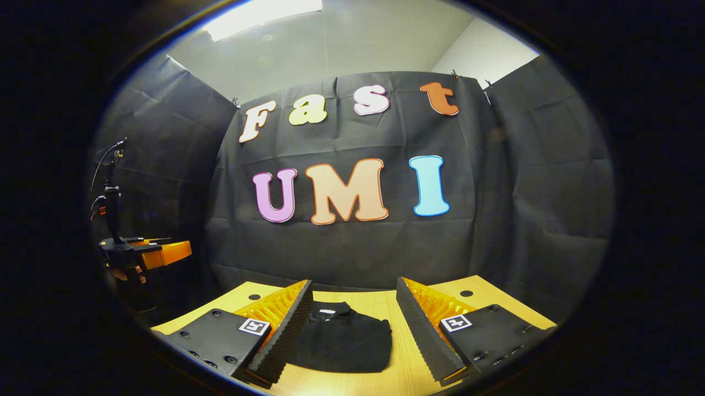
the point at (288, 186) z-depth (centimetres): 86
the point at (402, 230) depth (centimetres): 77
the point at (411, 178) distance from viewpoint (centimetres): 76
